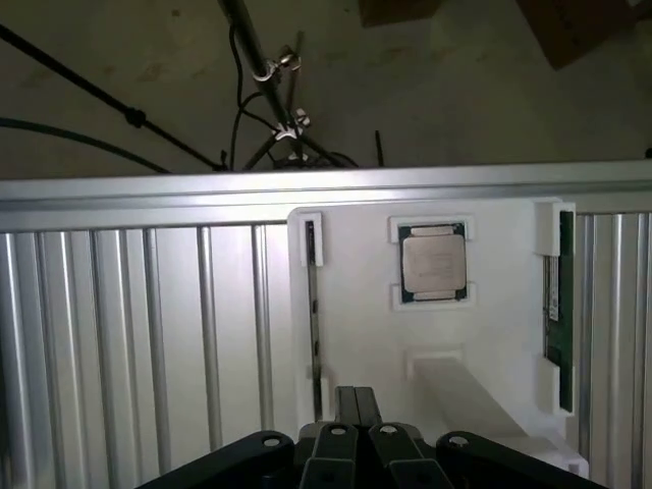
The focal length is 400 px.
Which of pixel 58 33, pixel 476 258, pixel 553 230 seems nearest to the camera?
pixel 553 230

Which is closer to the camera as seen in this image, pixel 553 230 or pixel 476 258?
pixel 553 230

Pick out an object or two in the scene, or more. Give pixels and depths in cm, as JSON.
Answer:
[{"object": "ram", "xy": [555, 305], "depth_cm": 26.8}, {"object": "white plastic fixture", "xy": [358, 305], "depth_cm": 28.2}, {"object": "ribbed aluminium table", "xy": [132, 336], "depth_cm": 29.0}, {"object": "thin dark strip", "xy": [311, 305], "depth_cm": 26.0}, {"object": "square silver processor chip", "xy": [433, 262], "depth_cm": 26.7}]

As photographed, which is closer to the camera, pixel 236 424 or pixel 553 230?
pixel 553 230

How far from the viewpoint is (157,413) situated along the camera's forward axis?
0.966 feet

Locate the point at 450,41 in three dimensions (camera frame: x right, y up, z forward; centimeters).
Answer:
(35.0, 58.0, 110.8)

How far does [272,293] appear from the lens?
29.0 cm

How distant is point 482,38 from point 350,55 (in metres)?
0.371

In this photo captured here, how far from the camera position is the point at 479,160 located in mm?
1099

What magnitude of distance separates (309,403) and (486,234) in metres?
0.168

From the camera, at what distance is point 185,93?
43.52 inches

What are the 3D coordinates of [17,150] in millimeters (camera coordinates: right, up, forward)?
(-850, 274, 1096)

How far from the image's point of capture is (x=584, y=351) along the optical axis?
0.295 m

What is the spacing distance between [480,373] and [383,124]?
92.5 centimetres

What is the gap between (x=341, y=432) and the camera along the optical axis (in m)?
0.108

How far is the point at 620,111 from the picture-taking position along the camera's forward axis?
111.2cm

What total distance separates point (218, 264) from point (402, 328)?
0.456 ft

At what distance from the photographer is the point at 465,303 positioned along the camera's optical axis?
274 millimetres
